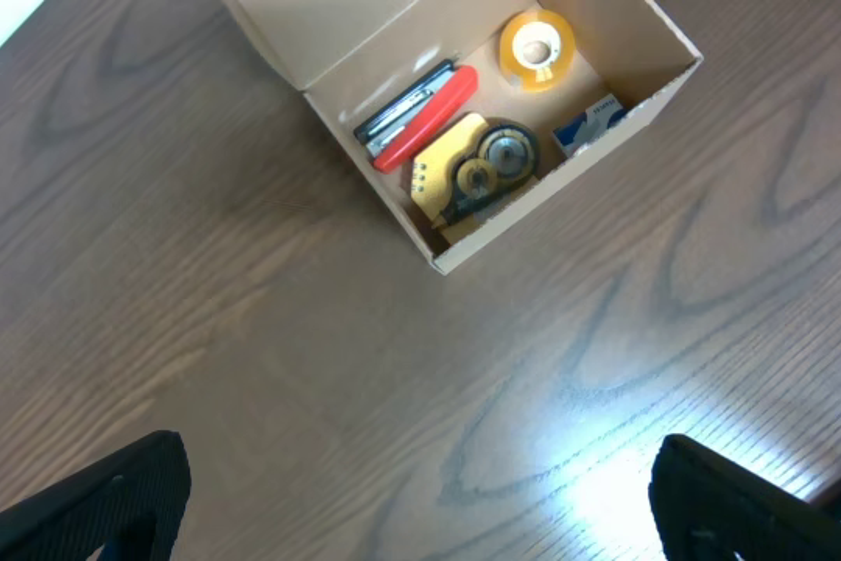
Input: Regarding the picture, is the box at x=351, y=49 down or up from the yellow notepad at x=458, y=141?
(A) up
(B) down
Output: A
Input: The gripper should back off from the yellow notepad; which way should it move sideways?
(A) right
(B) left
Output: B
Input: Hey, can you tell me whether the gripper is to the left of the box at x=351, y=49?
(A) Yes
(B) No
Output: B
